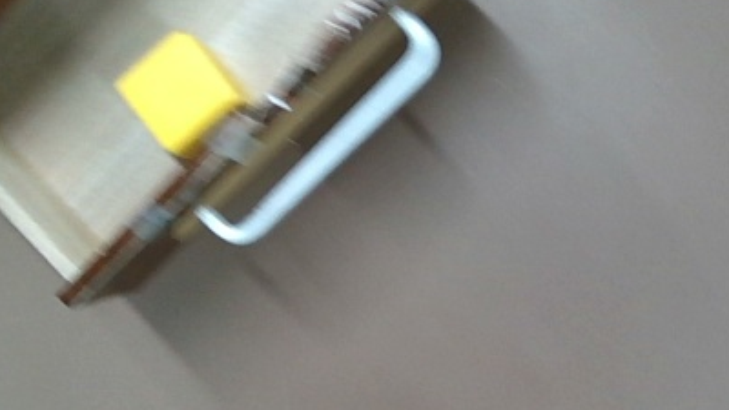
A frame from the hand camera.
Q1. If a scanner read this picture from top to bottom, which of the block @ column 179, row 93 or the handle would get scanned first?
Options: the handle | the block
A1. the block

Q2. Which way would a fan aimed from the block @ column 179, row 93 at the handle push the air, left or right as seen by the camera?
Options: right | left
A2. right

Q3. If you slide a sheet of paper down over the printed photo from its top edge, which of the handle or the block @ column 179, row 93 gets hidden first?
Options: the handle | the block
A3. the block

